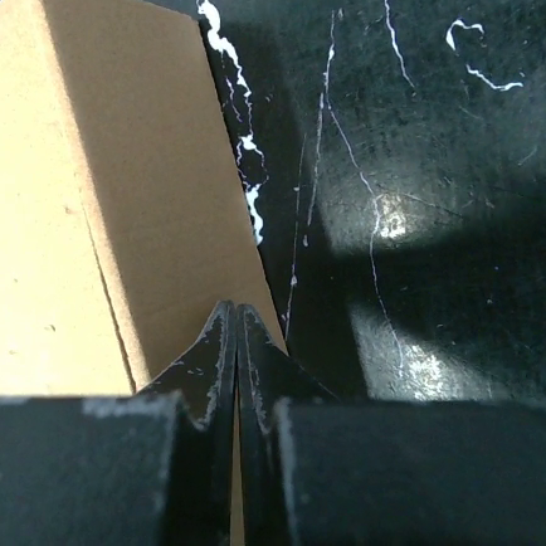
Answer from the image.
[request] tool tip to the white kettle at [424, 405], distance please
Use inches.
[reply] I can't spot any white kettle.
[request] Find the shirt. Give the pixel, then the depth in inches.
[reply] No shirt in view, so I can't say.
[request] Where in the image do you see the box, and how far from the camera (in inches)?
[reply] [23, 220], 6 in
